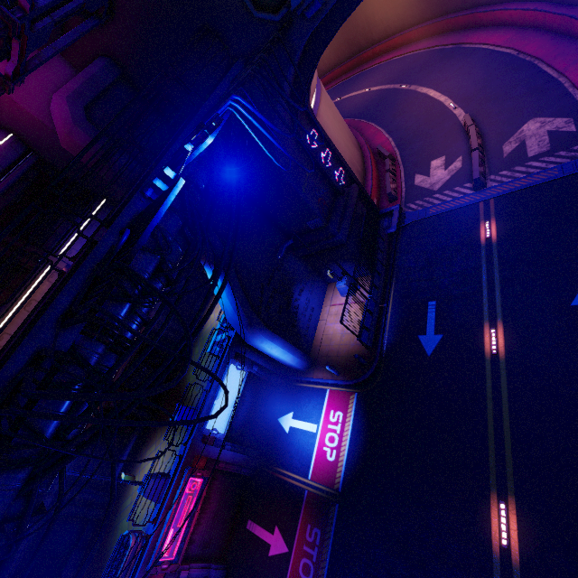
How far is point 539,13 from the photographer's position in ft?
64.3

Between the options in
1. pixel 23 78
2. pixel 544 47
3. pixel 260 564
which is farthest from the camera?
pixel 544 47

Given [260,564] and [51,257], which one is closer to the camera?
[260,564]

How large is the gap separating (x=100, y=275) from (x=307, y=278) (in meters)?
14.8

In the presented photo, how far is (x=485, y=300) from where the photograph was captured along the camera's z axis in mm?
13078

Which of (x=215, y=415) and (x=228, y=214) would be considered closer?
(x=215, y=415)

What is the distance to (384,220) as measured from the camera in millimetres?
20172

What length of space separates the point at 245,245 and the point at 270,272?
2.18 metres

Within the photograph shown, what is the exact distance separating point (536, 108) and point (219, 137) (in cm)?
1902

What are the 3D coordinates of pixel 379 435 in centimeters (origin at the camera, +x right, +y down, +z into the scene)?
(406, 657, 1293)

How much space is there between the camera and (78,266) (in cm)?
589

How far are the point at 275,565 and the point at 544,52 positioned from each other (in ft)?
109

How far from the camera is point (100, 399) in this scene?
378 cm

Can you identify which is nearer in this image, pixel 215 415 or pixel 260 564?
pixel 215 415

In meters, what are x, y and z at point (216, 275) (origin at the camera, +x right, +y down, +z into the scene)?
(-2.52, -0.49, 10.03)

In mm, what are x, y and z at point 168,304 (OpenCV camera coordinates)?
(-1960, 257, 4699)

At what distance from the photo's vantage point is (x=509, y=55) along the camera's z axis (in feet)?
69.6

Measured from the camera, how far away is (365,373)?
48.6 feet

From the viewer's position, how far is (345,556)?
11.3 m

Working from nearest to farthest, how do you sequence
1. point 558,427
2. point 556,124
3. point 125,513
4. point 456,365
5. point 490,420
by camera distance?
point 558,427
point 490,420
point 456,365
point 125,513
point 556,124

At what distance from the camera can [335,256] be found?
1767cm

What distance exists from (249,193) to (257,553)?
17.8 metres

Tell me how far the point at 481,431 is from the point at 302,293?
11086 millimetres
